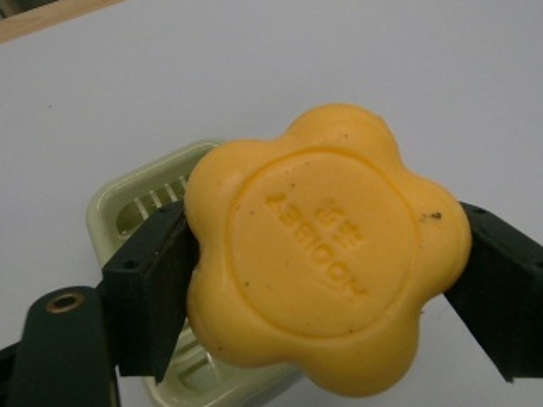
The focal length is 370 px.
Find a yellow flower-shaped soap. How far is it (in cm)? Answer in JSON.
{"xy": [334, 234], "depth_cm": 7.0}
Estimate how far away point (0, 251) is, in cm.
20.9
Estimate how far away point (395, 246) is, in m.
0.070
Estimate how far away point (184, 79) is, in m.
0.267
